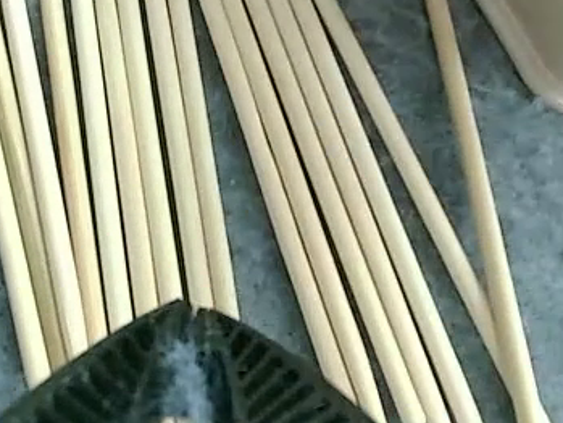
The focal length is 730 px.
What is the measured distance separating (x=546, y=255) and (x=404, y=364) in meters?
0.050

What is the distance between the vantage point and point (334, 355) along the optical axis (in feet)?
0.576

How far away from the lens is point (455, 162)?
0.198 metres

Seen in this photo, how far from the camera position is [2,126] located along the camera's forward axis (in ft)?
0.570

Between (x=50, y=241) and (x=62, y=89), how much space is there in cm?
3.9

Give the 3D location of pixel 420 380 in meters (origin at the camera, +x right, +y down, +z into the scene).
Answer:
(0.033, 0.040, 0.178)

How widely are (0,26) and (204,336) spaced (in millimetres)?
109

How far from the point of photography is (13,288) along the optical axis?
0.165 meters

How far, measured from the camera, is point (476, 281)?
0.614 feet

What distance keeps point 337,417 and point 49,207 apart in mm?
98

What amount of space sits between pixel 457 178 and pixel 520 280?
1.21 inches

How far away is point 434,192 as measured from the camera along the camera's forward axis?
0.625 feet

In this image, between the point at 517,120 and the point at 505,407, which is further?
the point at 517,120

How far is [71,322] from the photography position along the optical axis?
16.4cm

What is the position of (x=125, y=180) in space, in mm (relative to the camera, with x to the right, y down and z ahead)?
(-38, -8, 176)

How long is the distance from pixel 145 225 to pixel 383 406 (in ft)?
0.235

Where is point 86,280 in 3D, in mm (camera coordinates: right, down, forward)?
(-46, 16, 170)

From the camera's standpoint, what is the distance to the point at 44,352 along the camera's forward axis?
0.164m

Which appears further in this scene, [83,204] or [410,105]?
[410,105]

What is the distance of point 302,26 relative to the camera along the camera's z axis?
19.5cm

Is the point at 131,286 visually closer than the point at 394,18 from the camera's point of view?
Yes
